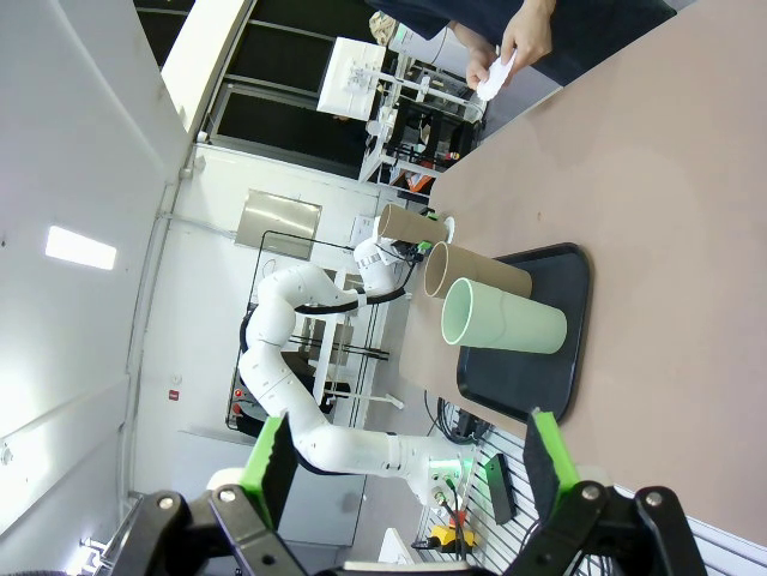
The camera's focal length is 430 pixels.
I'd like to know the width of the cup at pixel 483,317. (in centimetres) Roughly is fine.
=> 7
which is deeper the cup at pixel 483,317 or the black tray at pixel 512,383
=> black tray
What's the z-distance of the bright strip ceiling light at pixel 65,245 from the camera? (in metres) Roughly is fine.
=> 2.16
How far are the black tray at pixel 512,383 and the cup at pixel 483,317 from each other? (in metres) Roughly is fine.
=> 0.21
